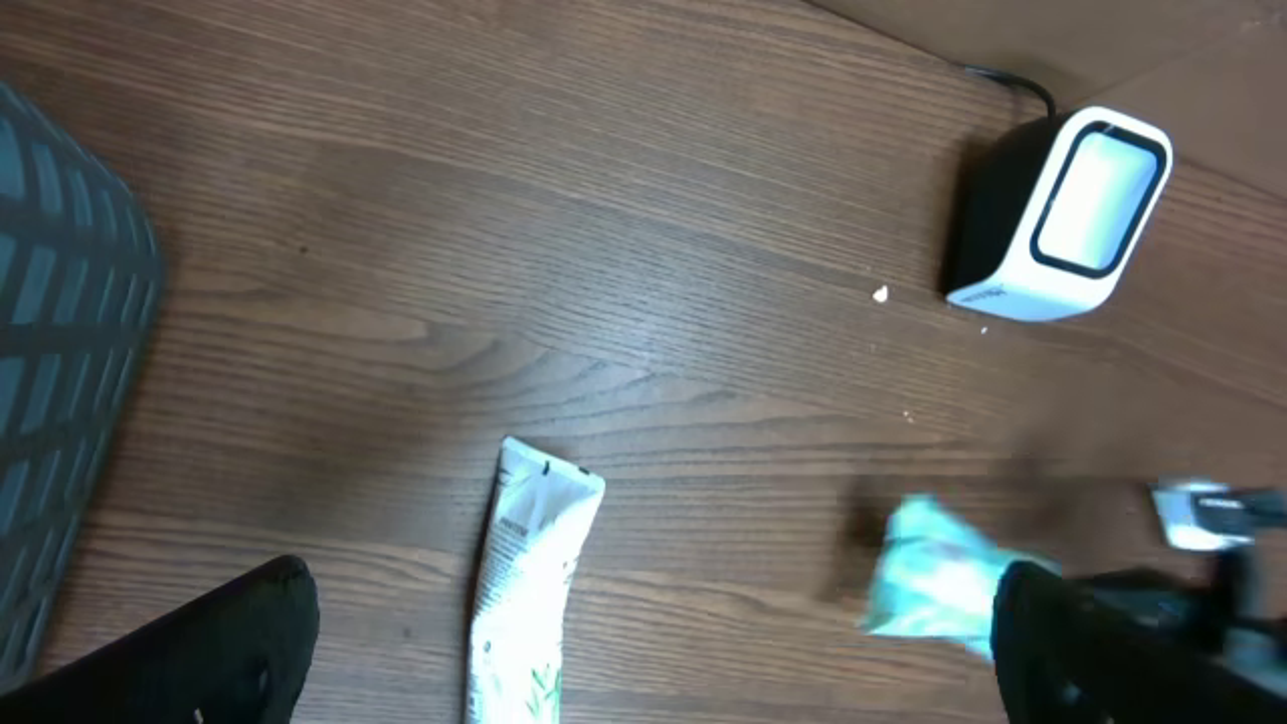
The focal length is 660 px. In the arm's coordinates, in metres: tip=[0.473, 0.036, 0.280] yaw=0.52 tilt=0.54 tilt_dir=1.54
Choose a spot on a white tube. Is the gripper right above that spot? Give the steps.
White tube: pixel (547, 491)
Spot straight below the gripper: (491, 424)
Error right in the image ~ 0.026 m
Error up in the image ~ -0.031 m
Image right, in the arm's axes = (cos(yaw), sin(yaw)) = (cos(0.52), sin(0.52)) = (0.868, 0.497)
Image up, in the arm's axes = (-sin(yaw), cos(yaw)) = (-0.497, 0.868)
Move = error right * image right + error up * image up = 0.026 * (0.868, 0.497) + (-0.031) * (-0.497, 0.868) = (0.038, -0.014) m
Goal = tip + move = (0.473, 0.036) + (0.038, -0.014) = (0.511, 0.022) m
Distance to move = sqrt(0.038**2 + (-0.014)**2) = 0.040 m
Lined up (within 0.02 m)? 0.040 >= 0.02, so no
